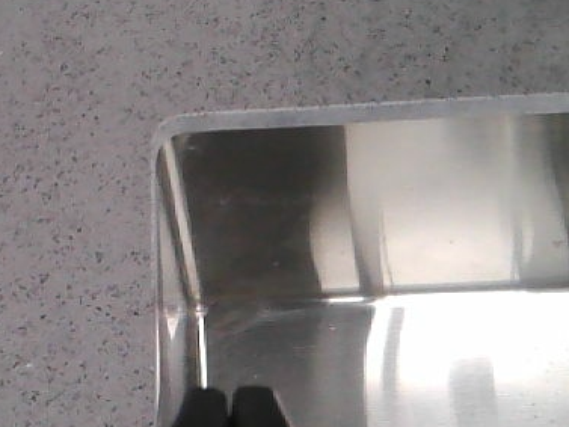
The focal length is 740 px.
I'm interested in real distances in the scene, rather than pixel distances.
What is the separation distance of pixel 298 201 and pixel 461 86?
0.111 metres

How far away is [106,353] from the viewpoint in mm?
311

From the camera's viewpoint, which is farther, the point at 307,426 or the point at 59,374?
the point at 307,426

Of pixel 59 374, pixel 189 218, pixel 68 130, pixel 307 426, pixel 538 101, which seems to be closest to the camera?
pixel 59 374

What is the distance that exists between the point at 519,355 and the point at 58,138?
13.84 inches

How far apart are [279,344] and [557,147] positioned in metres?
0.219

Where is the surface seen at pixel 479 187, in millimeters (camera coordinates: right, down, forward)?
(114, -15, 458)

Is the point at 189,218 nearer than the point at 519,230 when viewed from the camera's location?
Yes

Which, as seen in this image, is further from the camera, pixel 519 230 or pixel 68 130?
pixel 519 230

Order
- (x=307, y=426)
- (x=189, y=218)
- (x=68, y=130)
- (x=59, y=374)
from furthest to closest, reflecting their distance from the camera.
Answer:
(x=307, y=426) > (x=189, y=218) > (x=68, y=130) > (x=59, y=374)

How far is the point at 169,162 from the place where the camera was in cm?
39.1

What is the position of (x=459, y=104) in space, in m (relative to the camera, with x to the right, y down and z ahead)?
(0.090, -0.057, 0.404)

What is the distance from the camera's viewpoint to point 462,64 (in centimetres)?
41.6

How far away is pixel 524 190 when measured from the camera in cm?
46.6

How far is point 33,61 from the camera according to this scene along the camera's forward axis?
40.3cm

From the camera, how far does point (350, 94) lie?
0.400 metres

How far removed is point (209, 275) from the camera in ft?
1.659

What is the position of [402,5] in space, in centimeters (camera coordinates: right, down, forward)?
(6.7, -12.0, 43.9)

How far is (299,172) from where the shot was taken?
0.428 metres

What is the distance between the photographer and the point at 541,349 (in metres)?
0.544

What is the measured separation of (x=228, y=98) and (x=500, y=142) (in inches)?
5.97

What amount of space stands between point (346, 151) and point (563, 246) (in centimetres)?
19.0

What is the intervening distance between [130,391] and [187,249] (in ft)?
0.590
